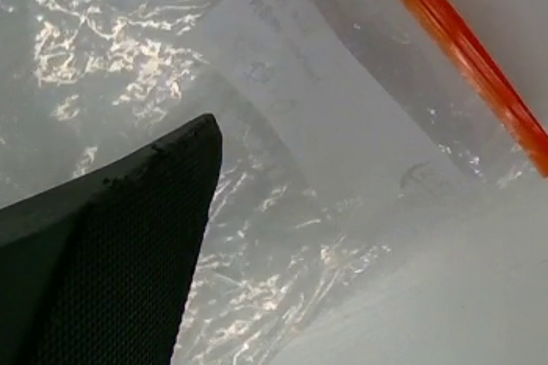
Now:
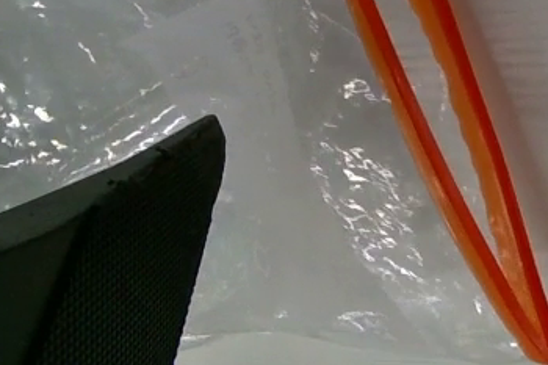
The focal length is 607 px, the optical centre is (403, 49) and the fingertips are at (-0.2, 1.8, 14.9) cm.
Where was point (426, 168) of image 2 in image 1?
[449, 43]
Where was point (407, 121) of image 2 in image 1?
[425, 12]
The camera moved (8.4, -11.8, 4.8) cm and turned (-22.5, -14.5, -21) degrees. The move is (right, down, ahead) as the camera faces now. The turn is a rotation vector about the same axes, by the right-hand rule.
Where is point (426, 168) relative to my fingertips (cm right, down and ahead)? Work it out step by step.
In image 1: (449, 43)
Lens distortion: small
With the camera's turn undone = (449, 43) rotated by (22.5, 14.5, 21) degrees = (666, -161)
Disparity in y = -161 - 168 = -329 px
Pixels from centre = -161 - 49 = -210 px
Depth = (focal length * move down - pixels from centre * move ahead) / disparity = (607 * (-11.8) - (-210) * 4.8) / (-329) = (-7162.6 - (-1008)) / (-329) = -6154.6 / (-329) = 18.7 cm
Right of the camera = (x - centre x) * depth / focal length = (426 - 403) * 18.7 / 607 = 0.7 cm
Down from the camera = (y - centre y) * depth / focal length = (168 - 49) * 18.7 / 607 = 3.7 cm
Offset = (right, down, depth) - fingertips = (0.7, 3.7, 18.7) - (-0.2, 1.8, 14.9) = (0.9, 1.9, 3.8) cm
Between the fingers? no
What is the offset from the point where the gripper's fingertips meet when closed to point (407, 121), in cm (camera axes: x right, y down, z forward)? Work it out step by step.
In image 1: (425, 12)
Lens distortion: small
With the camera's turn undone = (425, 12) rotated by (22.5, 14.5, 21) degrees = (656, -207)
Disparity in y = -207 - 121 = -328 px
Pixels from centre = -207 - 49 = -256 px
Depth = (focal length * move down - pixels from centre * move ahead) / disparity = (607 * (-11.8) - (-256) * 4.8) / (-328) = (-7162.6 - (-1228.8)) / (-328) = -5933.8 / (-328) = 18.1 cm
Right of the camera = (x - centre x) * depth / focal length = (407 - 403) * 18.1 / 607 = 0.1 cm
Down from the camera = (y - centre y) * depth / focal length = (121 - 49) * 18.1 / 607 = 2.1 cm
Offset = (right, down, depth) - fingertips = (0.1, 2.1, 18.1) - (-0.2, 1.8, 14.9) = (0.3, 0.3, 3.2) cm
Between the fingers? no
